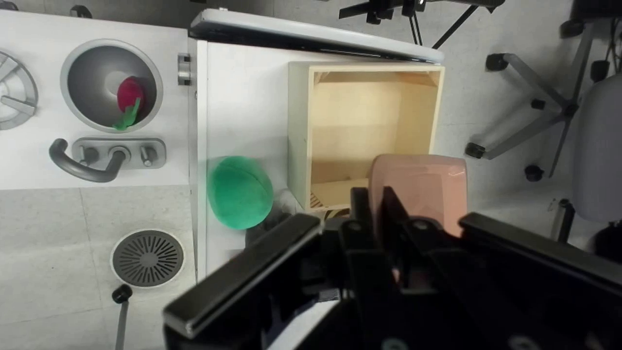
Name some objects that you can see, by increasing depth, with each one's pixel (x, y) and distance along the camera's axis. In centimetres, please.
- green bowl: [240, 194], 31.1 cm
- light wooden box: [342, 116], 38.0 cm
- gray faucet: [57, 153], 52.3 cm
- metal sink: [91, 75], 65.0 cm
- red toy vegetable: [129, 90], 65.9 cm
- gray office chair: [596, 197], 117.3 cm
- round floor vent: [146, 258], 124.2 cm
- gray office chair: [568, 108], 143.1 cm

